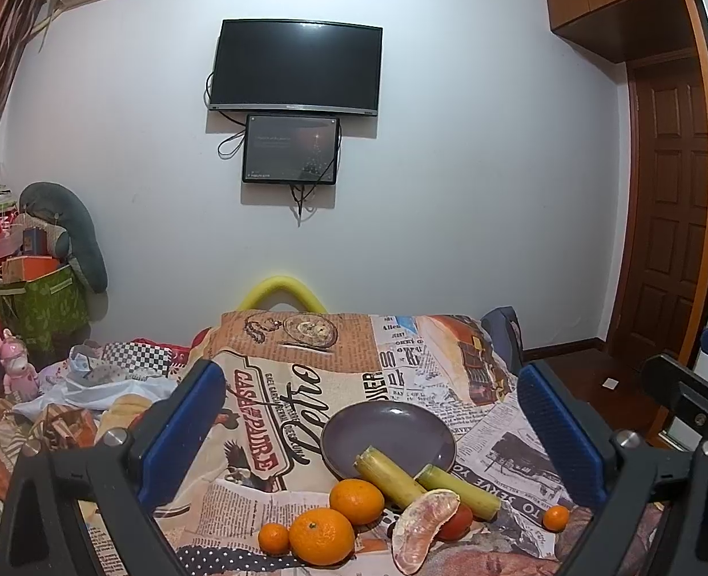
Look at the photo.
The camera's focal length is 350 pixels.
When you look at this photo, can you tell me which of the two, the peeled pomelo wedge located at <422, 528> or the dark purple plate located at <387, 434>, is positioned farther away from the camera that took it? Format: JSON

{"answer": "dark purple plate"}

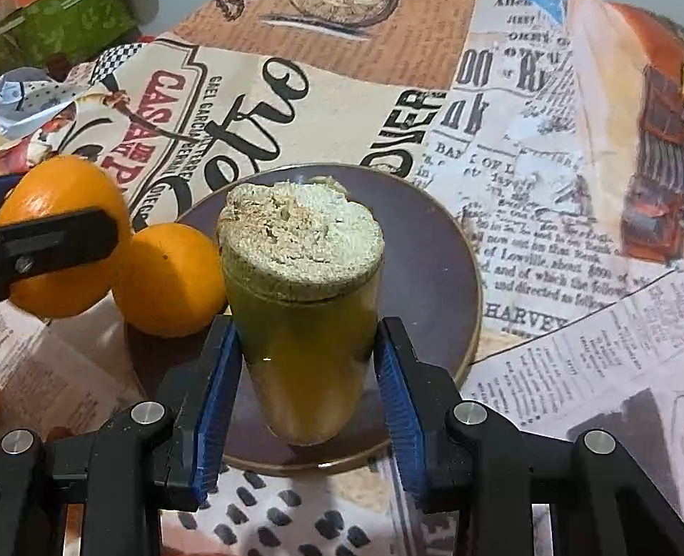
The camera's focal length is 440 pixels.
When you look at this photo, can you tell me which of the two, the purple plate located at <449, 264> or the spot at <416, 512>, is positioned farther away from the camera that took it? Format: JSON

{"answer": "purple plate located at <449, 264>"}

